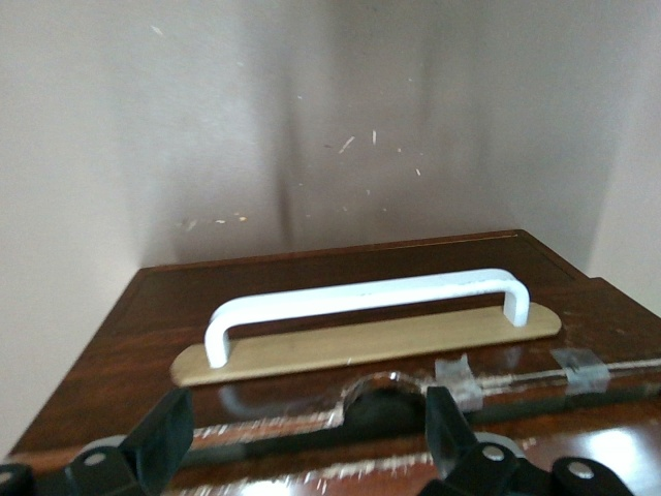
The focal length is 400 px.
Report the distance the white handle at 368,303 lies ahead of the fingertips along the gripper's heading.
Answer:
40 mm forward.
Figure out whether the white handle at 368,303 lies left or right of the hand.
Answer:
Right, that's it.
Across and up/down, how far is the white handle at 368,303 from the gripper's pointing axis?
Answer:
It's 28 mm right and 33 mm up in the gripper's frame.
